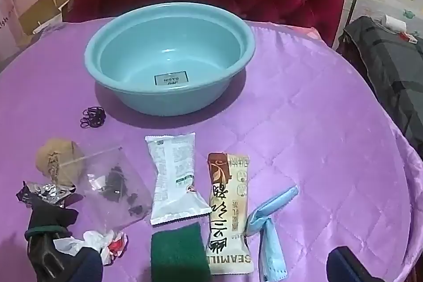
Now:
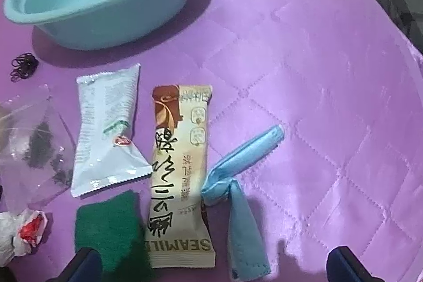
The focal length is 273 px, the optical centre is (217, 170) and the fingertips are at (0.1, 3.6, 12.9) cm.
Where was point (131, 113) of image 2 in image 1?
[194, 169]
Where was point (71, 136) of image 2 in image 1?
[143, 180]
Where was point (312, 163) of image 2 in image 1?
[314, 210]
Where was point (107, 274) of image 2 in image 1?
[176, 278]
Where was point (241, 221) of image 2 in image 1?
[272, 243]
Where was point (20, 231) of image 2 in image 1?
[109, 246]
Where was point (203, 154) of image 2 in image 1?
[246, 202]
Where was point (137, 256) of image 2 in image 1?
[200, 266]
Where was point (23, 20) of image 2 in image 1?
[107, 84]
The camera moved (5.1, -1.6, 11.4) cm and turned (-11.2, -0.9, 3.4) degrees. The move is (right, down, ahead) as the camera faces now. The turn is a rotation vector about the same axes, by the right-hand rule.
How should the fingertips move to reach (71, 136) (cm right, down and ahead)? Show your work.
In image 1: (143, 180)
Lens distortion: too large to triangulate
Depth ~ 24.7 cm
Right of the camera ~ -14.8 cm
Down from the camera ~ -3.4 cm
From the fingertips = (right, down, depth) - fingertips = (-14.8, -3.4, 24.7) - (0.1, 3.6, 12.9) = (-14.9, -7.0, 11.8) cm
Between the fingers? no
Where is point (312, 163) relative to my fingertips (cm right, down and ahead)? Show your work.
In image 1: (314, 210)
Lens distortion: too large to triangulate
Depth ~ 22.8 cm
Right of the camera ~ 8.2 cm
Down from the camera ~ -0.6 cm
From the fingertips = (right, down, depth) - fingertips = (8.2, -0.6, 22.8) - (0.1, 3.6, 12.9) = (8.1, -4.2, 9.9) cm
Between the fingers? no
